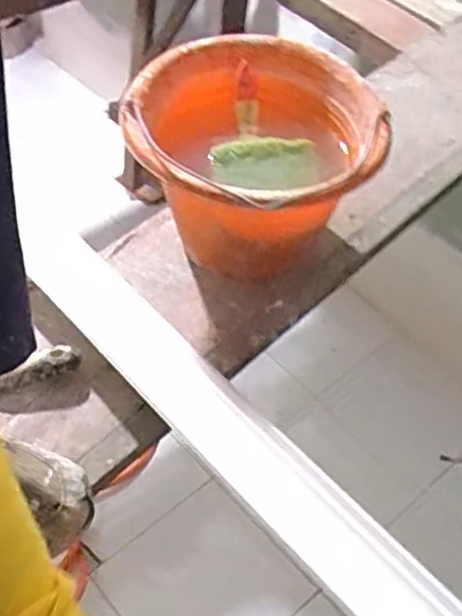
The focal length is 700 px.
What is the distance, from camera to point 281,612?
164.3cm

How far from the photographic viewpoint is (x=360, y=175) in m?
0.64

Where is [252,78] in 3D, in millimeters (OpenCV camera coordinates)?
(24, -253, 791)

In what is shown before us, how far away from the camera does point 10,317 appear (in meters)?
0.49

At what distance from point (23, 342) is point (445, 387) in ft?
5.62

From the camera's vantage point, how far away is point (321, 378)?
213.3 centimetres

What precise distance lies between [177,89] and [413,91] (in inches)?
15.32

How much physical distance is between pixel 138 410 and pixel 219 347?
105mm

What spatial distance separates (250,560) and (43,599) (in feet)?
4.86

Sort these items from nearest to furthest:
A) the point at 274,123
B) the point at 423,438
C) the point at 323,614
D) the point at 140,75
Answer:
the point at 140,75, the point at 274,123, the point at 323,614, the point at 423,438

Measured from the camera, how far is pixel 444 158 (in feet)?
3.02

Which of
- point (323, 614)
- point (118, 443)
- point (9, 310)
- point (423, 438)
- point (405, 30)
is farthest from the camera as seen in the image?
point (423, 438)

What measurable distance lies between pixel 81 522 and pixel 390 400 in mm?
1627

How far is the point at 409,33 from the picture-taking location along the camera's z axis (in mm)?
1284

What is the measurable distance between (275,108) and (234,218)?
0.23m

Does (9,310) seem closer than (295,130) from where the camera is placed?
Yes

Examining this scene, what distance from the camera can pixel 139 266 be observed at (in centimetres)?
77.8

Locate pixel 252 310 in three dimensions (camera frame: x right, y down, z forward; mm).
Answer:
(23, 3, 734)

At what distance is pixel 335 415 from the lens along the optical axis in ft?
6.86

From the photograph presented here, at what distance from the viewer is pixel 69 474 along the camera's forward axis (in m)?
0.56

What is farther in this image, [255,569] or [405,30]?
[255,569]

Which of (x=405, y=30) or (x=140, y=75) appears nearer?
(x=140, y=75)

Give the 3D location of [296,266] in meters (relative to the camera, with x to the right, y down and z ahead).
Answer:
(0.072, -0.045, 0.771)
